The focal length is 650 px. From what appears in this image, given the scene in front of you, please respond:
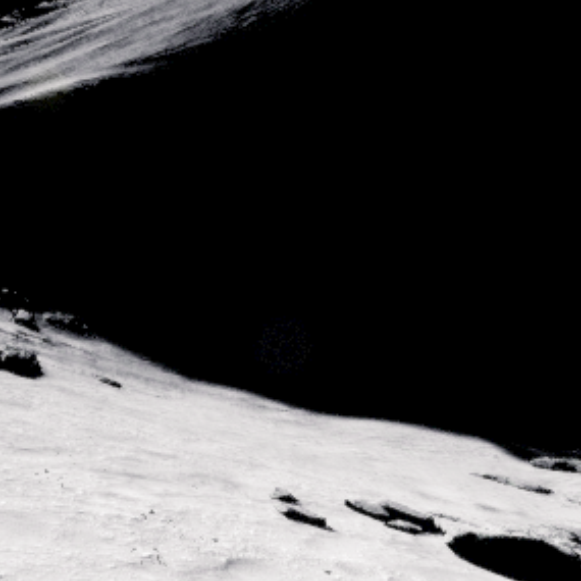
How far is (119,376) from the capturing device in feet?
63.6

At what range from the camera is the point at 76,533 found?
6.67m

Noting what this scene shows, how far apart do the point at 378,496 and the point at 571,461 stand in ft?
32.8

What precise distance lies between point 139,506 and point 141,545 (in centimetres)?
137

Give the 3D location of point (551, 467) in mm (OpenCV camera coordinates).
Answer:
(6983, 4795, 21542)

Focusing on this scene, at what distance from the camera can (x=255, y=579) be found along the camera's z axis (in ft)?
22.2

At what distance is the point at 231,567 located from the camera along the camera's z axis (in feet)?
22.7

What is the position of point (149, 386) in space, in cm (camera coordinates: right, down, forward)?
(-438, 282, 1975)

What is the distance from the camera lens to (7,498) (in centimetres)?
714

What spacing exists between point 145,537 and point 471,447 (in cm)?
1671

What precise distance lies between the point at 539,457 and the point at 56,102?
145ft

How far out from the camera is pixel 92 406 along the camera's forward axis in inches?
574

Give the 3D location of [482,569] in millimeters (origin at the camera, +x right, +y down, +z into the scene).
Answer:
(2272, 3492, 9753)

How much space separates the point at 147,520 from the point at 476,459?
1524 centimetres

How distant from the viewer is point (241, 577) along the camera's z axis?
673 centimetres

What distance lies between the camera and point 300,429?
815 inches

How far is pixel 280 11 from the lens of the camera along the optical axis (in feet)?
241

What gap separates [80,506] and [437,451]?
1529cm
